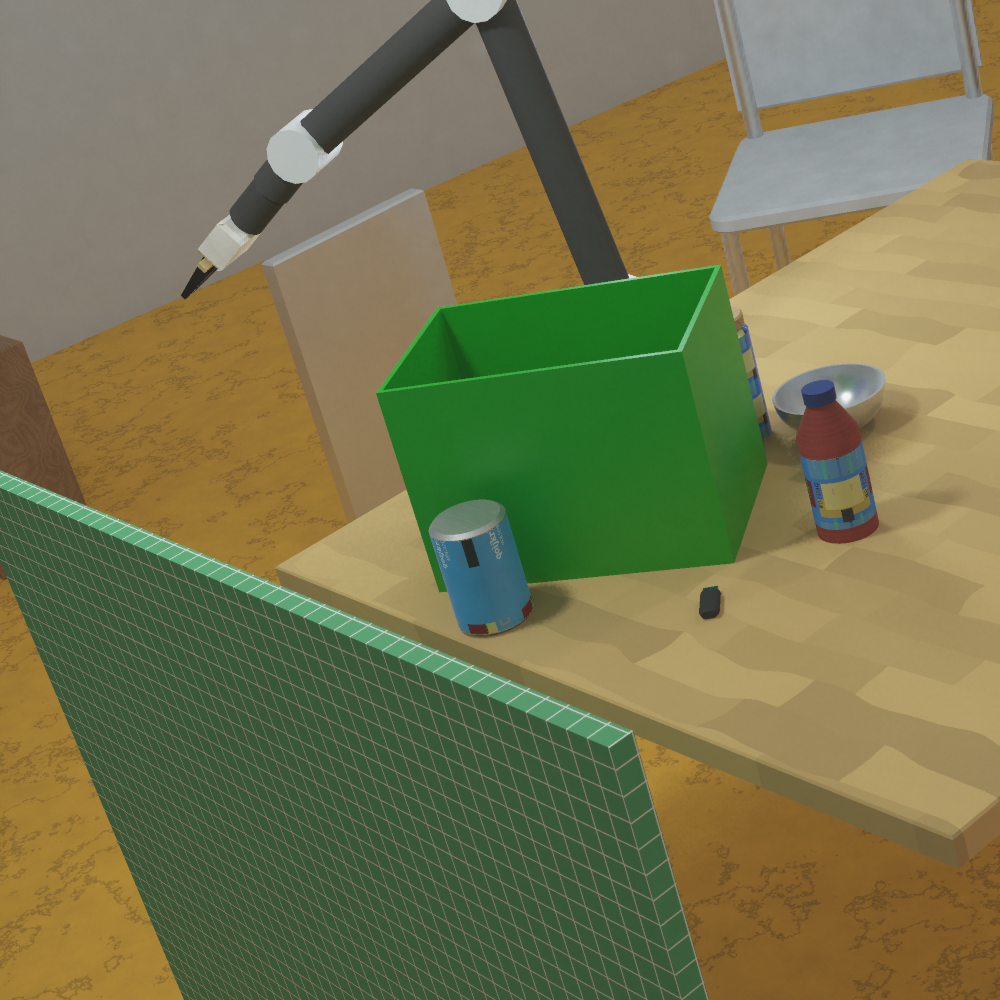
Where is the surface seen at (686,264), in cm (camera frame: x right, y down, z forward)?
(40.4, -51.0, 451.8)

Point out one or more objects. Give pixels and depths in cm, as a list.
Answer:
- can (481, 567): 191.3 cm
- plug (709, 602): 187.6 cm

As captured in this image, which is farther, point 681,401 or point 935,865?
point 935,865

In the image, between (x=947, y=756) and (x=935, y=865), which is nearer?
(x=947, y=756)

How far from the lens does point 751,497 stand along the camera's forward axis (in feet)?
6.685

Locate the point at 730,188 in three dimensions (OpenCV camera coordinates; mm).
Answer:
(380, -514, 3442)

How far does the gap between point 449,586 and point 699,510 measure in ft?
0.795

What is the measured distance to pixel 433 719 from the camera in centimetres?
143.2

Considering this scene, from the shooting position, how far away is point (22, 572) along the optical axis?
1.985 m

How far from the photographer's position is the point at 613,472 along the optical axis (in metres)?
1.936

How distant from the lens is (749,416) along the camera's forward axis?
6.775 feet

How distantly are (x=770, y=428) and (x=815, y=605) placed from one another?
364 mm

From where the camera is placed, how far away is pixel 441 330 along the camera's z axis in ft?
6.956

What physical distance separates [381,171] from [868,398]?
11.580ft

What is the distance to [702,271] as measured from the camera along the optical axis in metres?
2.027

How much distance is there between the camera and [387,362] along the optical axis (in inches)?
136.12

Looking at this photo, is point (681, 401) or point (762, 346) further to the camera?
point (762, 346)

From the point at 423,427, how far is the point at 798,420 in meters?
0.396
